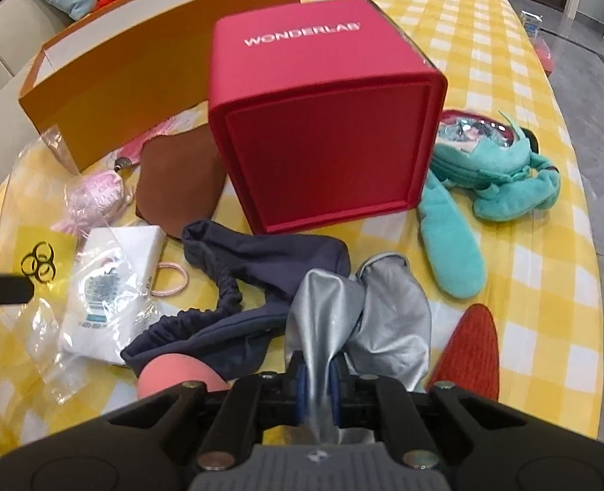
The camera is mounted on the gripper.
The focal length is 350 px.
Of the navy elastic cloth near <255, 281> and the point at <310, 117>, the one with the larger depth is the navy elastic cloth near <255, 281>.
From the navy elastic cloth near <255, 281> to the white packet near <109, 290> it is 4 inches.
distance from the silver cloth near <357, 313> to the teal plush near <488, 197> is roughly 6 inches
